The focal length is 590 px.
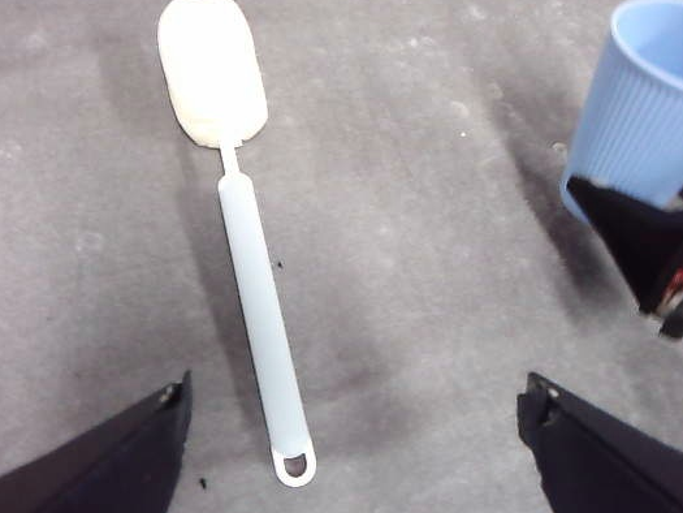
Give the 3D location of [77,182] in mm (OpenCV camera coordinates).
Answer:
(-147, -41, 336)

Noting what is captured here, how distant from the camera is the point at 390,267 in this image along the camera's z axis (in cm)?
34.9

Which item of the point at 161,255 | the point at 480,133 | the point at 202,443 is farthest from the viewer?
the point at 480,133

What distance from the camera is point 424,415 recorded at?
307mm

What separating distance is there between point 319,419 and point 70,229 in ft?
0.545

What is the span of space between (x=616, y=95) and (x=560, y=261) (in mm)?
122

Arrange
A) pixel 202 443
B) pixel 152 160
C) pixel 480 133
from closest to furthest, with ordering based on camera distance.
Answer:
pixel 202 443 → pixel 152 160 → pixel 480 133

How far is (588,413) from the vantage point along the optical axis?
0.352 feet

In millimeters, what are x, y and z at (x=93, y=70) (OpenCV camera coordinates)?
(-154, -115, 377)

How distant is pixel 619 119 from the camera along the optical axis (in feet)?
0.947

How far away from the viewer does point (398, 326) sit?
0.330 metres

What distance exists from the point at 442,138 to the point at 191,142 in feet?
0.551

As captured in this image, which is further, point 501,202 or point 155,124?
point 501,202

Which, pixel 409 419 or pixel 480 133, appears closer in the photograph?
pixel 409 419

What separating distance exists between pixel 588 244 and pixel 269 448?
0.246m

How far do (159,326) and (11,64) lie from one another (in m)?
0.195

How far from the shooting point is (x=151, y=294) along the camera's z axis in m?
0.311

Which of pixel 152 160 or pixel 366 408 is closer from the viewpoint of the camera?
pixel 366 408

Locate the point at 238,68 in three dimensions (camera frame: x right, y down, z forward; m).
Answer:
(-0.058, -0.106, 0.340)

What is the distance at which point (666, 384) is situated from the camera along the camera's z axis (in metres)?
0.346

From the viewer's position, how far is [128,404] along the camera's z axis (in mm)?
282

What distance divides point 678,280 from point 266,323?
20.1cm

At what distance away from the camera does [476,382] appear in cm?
32.2
